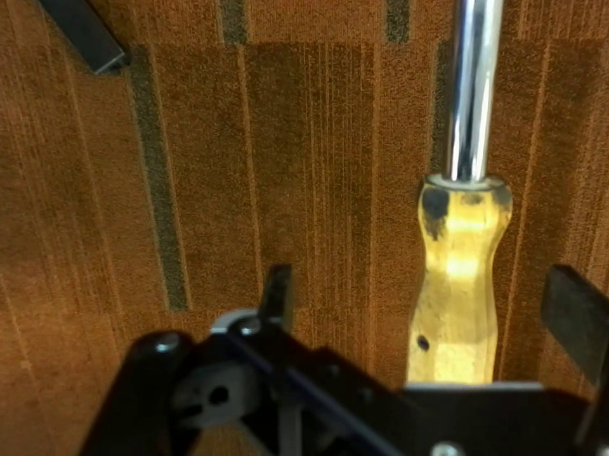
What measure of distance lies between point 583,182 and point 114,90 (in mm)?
1029

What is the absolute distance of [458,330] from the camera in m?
0.164

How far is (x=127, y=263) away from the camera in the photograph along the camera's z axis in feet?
3.645

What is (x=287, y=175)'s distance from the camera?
1022 mm

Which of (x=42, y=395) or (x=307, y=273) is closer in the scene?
(x=307, y=273)

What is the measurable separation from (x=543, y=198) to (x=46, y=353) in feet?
4.165

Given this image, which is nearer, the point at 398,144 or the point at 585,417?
the point at 585,417

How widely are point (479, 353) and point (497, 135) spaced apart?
0.922 metres

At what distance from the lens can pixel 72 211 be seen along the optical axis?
3.491 feet

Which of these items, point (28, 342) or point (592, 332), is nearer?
point (592, 332)

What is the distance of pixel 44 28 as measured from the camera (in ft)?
3.023

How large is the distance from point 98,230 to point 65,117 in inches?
9.94

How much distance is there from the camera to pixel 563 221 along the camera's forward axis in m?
1.055

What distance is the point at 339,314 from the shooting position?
3.795 feet

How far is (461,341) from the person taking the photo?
0.165m

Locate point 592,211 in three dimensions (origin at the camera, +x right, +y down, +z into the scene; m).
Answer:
(0.667, -0.037, 1.045)

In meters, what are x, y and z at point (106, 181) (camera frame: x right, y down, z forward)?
(-0.429, -0.101, 1.036)

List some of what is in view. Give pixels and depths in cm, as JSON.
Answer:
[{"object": "tapered wooden handle", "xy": [460, 273], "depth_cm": 15.8}]
